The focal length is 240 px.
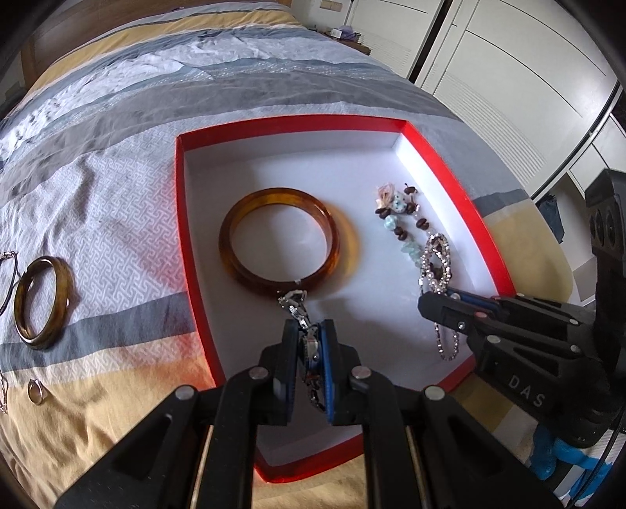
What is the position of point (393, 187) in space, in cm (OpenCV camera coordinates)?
(6.9, -6.3, 18.2)

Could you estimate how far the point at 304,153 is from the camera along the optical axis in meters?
0.188

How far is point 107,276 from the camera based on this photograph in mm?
115

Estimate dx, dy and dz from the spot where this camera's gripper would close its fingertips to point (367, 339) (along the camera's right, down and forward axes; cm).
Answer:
(3.4, 1.0, 0.4)

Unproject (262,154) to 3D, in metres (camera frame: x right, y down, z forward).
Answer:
(-0.037, -0.086, 0.174)

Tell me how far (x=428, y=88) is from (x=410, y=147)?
49.25 inches

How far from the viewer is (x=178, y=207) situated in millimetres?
106

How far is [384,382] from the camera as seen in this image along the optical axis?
74 mm

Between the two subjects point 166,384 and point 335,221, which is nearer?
point 166,384

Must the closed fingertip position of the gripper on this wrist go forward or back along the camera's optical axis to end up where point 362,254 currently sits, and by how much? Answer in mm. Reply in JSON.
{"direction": "forward", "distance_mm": 29}

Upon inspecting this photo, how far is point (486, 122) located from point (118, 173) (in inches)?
50.27

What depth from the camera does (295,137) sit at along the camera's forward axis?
172 millimetres

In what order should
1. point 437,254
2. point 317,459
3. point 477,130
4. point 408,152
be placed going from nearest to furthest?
point 317,459 < point 437,254 < point 408,152 < point 477,130

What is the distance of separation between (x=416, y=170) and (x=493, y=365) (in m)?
0.191

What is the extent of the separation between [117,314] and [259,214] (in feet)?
0.375

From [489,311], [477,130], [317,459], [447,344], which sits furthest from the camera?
[477,130]

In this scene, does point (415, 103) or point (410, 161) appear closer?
point (410, 161)

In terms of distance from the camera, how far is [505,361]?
64 mm

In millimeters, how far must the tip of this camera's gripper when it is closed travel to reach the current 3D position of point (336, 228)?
63

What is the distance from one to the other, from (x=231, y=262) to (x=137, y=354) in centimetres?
7.8

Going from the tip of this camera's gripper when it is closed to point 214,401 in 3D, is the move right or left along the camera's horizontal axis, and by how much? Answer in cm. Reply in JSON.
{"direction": "left", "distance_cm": 3.1}

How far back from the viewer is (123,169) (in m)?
0.152

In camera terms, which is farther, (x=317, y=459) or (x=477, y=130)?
(x=477, y=130)

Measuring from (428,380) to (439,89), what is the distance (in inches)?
54.47

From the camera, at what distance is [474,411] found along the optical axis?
11.8 centimetres

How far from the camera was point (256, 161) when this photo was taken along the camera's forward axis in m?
0.175

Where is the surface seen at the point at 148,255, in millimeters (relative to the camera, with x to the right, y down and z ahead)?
(-101, -5, 127)
